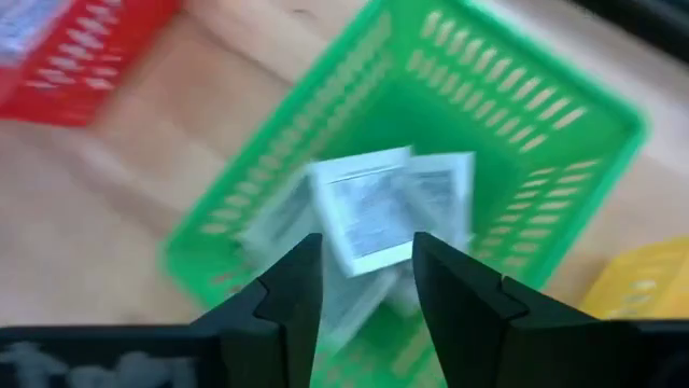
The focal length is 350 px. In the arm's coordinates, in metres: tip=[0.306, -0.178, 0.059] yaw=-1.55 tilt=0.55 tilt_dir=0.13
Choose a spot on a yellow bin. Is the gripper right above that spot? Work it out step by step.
Yellow bin: at (640, 290)
Going straight down, the gripper lands at: (373, 254)
Offset right in the picture ≈ 0.103 m
Offset up in the picture ≈ -0.014 m
Picture right, in the arm's axes = (cos(yaw), sin(yaw)) = (cos(-1.55), sin(-1.55)) = (0.021, -1.000)
Picture up, in the arm's axes = (-sin(yaw), cos(yaw)) = (1.000, 0.021)
Move = offset right × picture right + offset up × picture up = 0.103 × (0.021, -1.000) + (-0.014) × (1.000, 0.021) = (-0.012, -0.103) m
New position = tip + move = (0.306, -0.178) + (-0.012, -0.103) = (0.294, -0.281) m
Distance to move = √((-0.012)² + (-0.103)²) = 0.104 m
Lined up (within 0.02 m)? 0.104 ≥ 0.02, so no
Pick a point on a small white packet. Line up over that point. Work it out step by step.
Small white packet: at (364, 210)
Going straight down, the gripper lands at: (373, 254)
Offset right in the picture ≈ -0.004 m
Offset up in the picture ≈ 0.019 m
Picture right, in the arm's axes = (cos(yaw), sin(yaw)) = (cos(-1.55), sin(-1.55)) = (0.021, -1.000)
Picture up, in the arm's axes = (-sin(yaw), cos(yaw)) = (1.000, 0.021)
Move = offset right × picture right + offset up × picture up = -0.004 × (0.021, -1.000) + 0.019 × (1.000, 0.021) = (0.019, 0.004) m
New position = tip + move = (0.306, -0.178) + (0.019, 0.004) = (0.325, -0.174) m
Distance to move = √(0.019² + 0.004²) = 0.019 m
Lined up before the move (within 0.02 m)? 0.019 < 0.02, so yes
